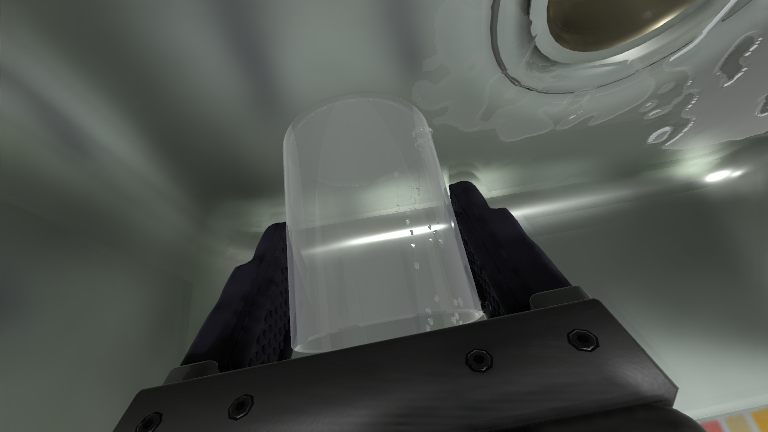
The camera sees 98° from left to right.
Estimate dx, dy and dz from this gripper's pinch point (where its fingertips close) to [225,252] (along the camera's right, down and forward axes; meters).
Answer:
(-0.100, 0.018, 0.067)

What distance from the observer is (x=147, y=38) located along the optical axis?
0.324ft

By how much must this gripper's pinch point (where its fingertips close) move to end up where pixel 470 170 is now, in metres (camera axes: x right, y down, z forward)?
(0.058, -0.034, 0.053)

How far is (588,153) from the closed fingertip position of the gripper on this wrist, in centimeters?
15.5

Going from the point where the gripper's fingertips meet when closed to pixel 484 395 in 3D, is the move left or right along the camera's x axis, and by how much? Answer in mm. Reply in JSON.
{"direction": "right", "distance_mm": 20}

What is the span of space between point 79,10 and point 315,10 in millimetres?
62

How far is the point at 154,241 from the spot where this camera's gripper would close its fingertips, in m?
0.11

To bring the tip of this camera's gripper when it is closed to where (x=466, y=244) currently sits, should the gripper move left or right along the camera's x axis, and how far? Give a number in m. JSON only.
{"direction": "right", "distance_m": 0.036}

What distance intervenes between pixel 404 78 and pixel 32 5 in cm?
10.9

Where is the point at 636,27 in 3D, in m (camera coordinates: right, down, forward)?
(0.107, -0.080, 0.141)

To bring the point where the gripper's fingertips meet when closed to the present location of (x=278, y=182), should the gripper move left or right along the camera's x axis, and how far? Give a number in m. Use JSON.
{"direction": "left", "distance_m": 0.052}

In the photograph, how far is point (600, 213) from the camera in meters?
0.26

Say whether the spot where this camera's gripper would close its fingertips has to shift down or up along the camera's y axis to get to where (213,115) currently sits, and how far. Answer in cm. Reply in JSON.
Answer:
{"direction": "up", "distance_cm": 4.5}

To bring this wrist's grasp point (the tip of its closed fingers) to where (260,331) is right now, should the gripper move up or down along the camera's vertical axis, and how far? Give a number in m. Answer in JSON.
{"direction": "down", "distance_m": 0.030}

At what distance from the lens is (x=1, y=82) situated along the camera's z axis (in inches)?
3.74

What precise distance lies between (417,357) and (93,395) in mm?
132

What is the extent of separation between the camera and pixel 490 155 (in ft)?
0.64

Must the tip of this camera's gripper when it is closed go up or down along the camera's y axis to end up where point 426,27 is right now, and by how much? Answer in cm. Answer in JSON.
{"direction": "up", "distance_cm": 7.1}

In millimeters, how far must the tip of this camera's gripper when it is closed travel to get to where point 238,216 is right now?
98

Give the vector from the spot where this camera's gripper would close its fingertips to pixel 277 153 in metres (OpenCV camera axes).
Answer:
(-0.046, -0.036, 0.005)
